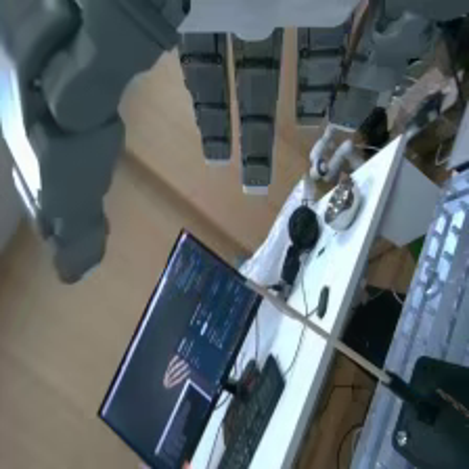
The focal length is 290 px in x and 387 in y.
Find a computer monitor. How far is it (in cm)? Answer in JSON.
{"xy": [189, 356], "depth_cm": 94.8}
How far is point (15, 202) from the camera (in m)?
2.503
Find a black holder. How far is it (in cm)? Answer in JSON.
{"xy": [432, 403], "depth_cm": 23.6}
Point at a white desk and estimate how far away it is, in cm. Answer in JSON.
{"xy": [304, 392], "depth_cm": 60.2}
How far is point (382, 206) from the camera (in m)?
0.673
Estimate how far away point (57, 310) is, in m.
2.612
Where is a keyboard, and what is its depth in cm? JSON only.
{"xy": [254, 413], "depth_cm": 76.8}
